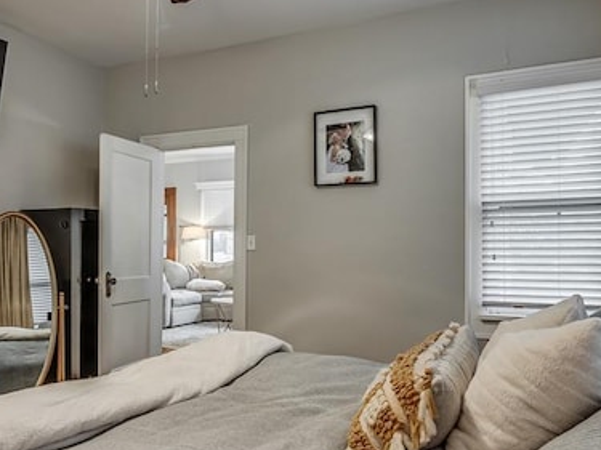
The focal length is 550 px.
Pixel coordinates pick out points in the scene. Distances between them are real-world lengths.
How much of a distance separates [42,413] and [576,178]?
308 cm

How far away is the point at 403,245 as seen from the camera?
3.67 m

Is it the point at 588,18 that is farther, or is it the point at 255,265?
the point at 255,265

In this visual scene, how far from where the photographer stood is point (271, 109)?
4.04 m

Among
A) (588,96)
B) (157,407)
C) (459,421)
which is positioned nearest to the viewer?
(459,421)

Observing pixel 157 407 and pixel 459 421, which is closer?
pixel 459 421

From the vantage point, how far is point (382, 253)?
372 centimetres

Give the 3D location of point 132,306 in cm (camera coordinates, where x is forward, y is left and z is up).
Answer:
(403, 127, -61)

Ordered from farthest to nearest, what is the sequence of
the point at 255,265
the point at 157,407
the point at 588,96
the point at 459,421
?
the point at 255,265
the point at 588,96
the point at 157,407
the point at 459,421

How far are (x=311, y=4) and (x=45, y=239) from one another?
93.1 inches

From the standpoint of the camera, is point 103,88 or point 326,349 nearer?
point 326,349

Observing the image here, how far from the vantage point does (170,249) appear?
30.1 feet

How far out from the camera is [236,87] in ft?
13.6

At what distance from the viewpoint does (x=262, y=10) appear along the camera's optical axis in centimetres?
359

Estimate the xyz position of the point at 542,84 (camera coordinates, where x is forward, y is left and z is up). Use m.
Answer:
(3.42, -1.40, 0.82)

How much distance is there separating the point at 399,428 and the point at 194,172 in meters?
8.36

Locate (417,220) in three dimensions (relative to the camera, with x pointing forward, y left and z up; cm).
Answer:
(365, -74, 3)

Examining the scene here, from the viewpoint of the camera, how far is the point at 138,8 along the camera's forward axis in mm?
3510

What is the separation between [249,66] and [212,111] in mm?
433

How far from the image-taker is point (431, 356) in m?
1.51

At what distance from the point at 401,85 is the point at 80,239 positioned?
7.88 feet

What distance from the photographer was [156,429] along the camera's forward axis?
5.00 ft

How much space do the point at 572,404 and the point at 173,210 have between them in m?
8.55
